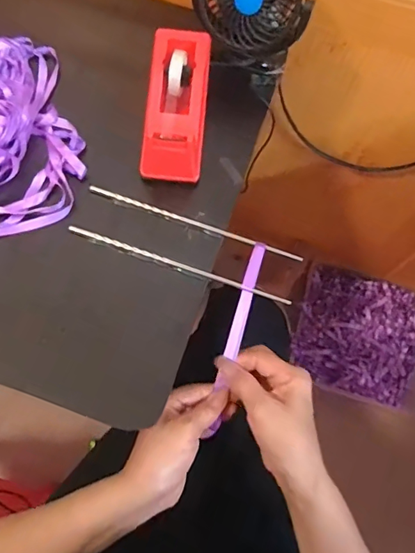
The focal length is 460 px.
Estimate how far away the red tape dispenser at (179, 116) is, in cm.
47.1
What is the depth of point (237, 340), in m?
0.443
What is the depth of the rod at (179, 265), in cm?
44.2
